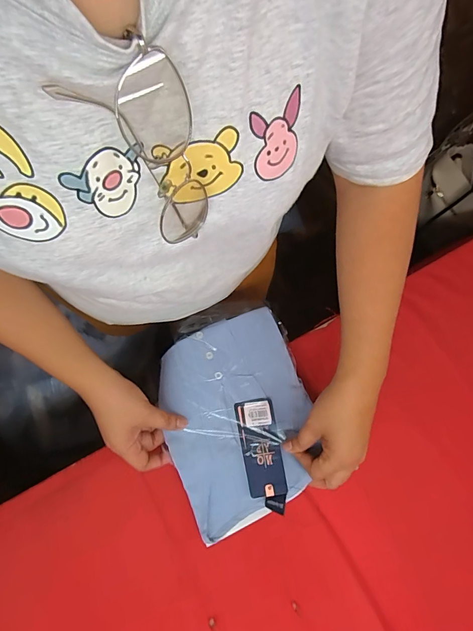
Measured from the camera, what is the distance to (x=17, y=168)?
0.691ft

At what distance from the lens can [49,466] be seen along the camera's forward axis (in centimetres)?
102.2

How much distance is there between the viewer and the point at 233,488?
465mm

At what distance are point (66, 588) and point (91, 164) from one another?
0.528 m

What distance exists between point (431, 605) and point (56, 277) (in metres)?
0.593

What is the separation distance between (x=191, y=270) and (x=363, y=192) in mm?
193

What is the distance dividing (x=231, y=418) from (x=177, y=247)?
0.275 m

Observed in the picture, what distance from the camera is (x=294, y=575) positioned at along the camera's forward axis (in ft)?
1.527

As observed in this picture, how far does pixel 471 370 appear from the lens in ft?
1.820

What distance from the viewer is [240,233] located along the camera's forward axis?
314 millimetres

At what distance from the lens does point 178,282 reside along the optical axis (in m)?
0.355

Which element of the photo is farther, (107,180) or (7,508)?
(7,508)

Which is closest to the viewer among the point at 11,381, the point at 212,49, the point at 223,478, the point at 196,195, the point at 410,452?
the point at 212,49

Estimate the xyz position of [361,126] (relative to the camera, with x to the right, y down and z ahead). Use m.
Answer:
(0.105, -0.159, 0.301)

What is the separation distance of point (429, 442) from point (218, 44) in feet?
1.839

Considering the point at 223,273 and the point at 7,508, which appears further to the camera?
the point at 7,508

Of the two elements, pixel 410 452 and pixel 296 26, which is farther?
pixel 410 452

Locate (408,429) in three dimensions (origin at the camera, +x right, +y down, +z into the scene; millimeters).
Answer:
(261, 172, 542)

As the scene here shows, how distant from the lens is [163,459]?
47.7cm

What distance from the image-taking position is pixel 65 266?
26.8cm

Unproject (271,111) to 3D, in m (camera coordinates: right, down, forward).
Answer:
(0.022, -0.131, 0.229)

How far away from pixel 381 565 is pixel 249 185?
1.680 ft

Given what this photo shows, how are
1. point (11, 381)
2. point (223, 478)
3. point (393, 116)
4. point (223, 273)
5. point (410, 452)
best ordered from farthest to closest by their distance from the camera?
point (11, 381), point (410, 452), point (223, 478), point (223, 273), point (393, 116)
